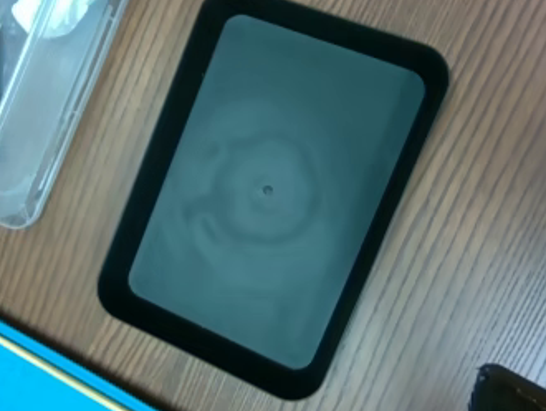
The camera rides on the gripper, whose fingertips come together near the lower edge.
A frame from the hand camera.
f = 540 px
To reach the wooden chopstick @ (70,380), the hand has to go left.
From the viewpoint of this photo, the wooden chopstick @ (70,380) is 46.8 centimetres away.
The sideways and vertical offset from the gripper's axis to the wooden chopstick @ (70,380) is 12.4 centimetres to the left and 27.0 centimetres down.
